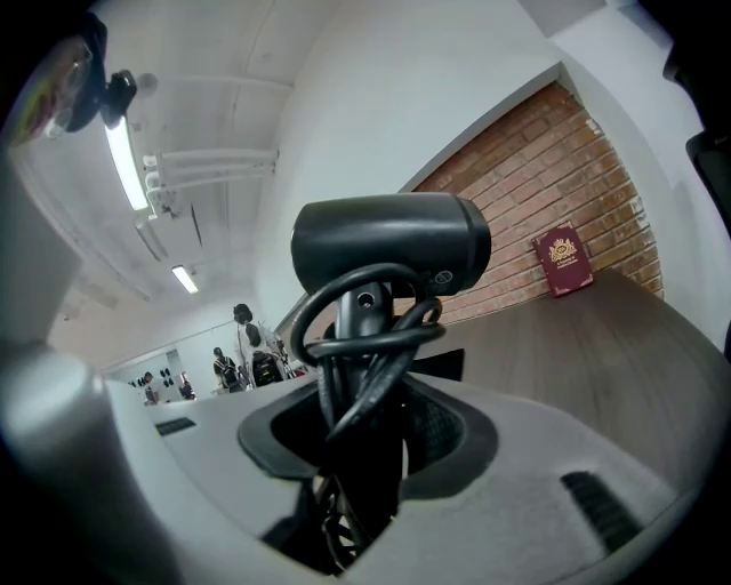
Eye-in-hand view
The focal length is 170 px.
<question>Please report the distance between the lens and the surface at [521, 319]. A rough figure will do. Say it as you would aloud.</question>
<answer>forty-seven centimetres</answer>
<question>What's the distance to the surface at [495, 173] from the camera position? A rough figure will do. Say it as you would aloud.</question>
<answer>fifty-two centimetres</answer>
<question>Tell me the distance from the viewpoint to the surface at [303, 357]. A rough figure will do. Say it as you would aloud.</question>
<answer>nine centimetres</answer>
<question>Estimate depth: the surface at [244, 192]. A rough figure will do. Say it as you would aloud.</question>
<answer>one hundred ninety-seven centimetres</answer>
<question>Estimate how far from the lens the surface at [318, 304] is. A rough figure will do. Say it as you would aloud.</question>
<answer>nine centimetres</answer>
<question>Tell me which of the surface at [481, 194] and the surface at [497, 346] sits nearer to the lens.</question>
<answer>the surface at [497, 346]</answer>
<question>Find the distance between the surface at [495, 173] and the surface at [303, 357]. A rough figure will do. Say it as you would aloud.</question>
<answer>eighty-five centimetres</answer>
